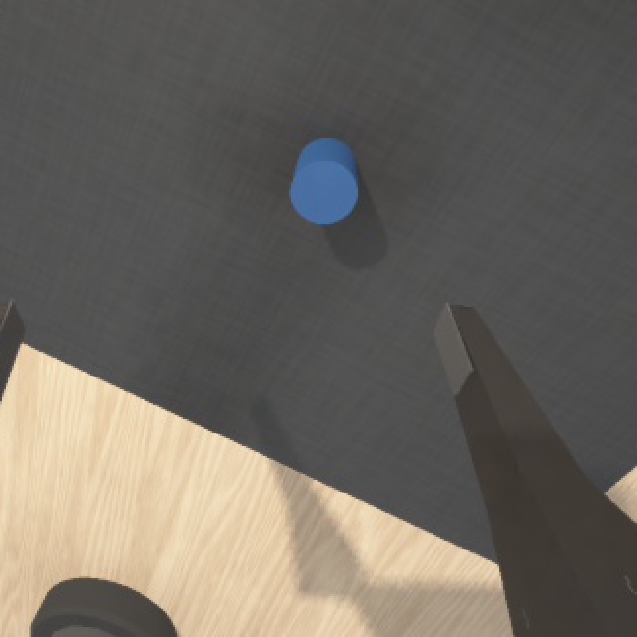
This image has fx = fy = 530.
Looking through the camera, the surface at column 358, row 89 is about 6.9 in away.
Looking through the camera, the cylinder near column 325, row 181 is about 6.3 in away.
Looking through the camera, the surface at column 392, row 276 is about 8.3 in away.
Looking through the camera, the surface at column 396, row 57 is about 6.7 in away.
